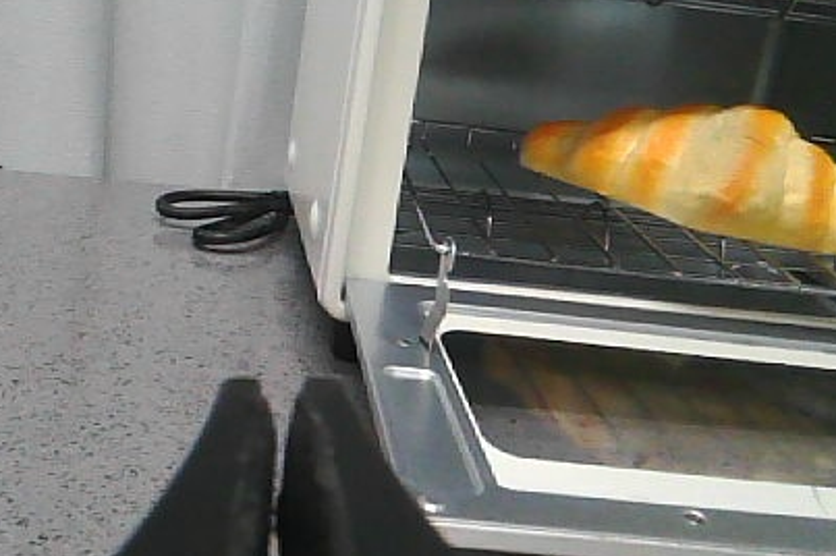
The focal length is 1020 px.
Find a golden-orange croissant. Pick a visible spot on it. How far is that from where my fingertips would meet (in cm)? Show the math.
Where the fingertips would meet: at (281, 452), depth ≈ 11.6 cm
Golden-orange croissant: at (714, 171), depth ≈ 40.8 cm
Ahead = object depth − fingertip depth = 40.8 − 11.6 = 29.2 cm
Right of the fingertips ≈ 17.1 cm
Down from the fingertips ≈ -2.9 cm
Straight-line distance = √(ahead² + right² + down²) = √(29.2² + 17.1² + (-2.9)²) = 34.0 cm
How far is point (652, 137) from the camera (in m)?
0.428
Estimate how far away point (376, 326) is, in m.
0.379
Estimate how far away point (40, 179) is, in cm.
65.9
